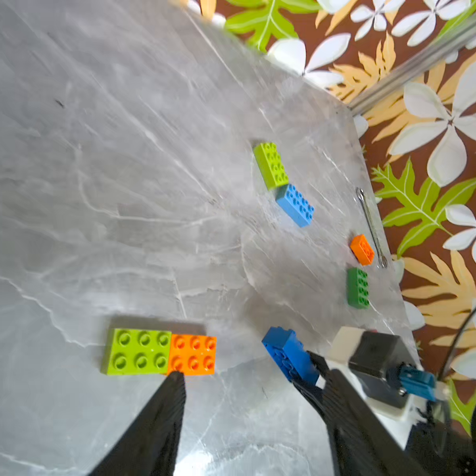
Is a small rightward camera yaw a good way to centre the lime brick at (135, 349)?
No.
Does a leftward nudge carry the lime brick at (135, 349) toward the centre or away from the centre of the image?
Away from the centre.
